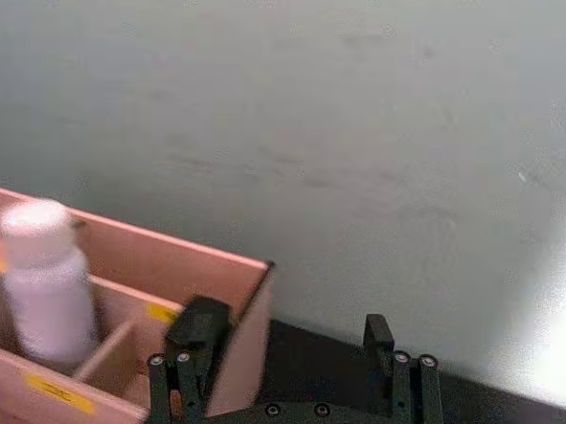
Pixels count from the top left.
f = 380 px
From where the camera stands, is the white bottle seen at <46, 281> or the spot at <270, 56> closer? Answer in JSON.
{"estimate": "white bottle seen at <46, 281>"}

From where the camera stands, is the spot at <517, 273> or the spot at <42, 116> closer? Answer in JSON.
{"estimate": "spot at <517, 273>"}

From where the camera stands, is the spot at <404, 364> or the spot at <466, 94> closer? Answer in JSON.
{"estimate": "spot at <404, 364>"}

